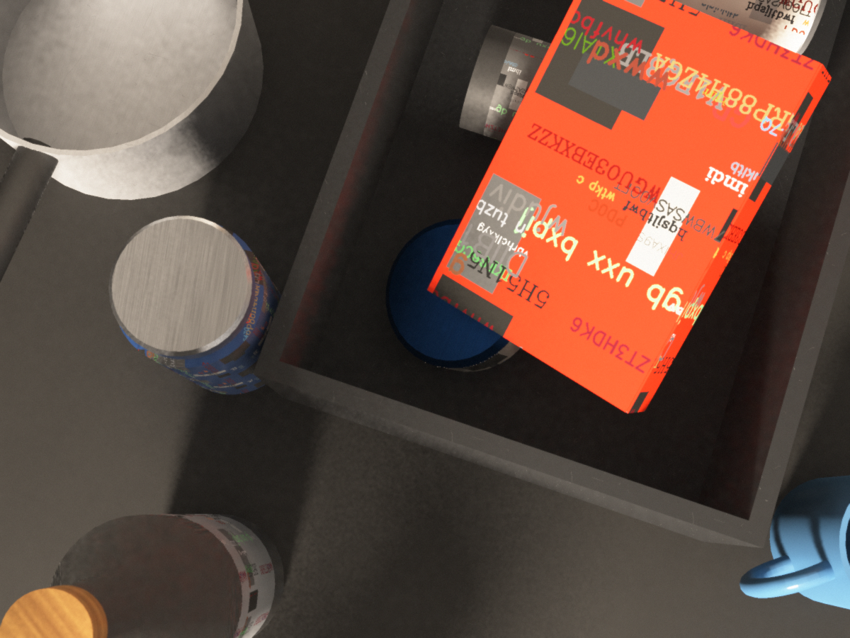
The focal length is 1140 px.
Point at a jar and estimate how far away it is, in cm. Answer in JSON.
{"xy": [195, 301], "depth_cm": 53.0}
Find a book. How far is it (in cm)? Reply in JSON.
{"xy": [626, 188], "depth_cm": 56.1}
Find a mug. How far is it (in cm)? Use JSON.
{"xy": [808, 543], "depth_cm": 59.3}
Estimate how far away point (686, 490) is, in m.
0.663
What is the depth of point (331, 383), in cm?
55.6
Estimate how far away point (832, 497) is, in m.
0.582
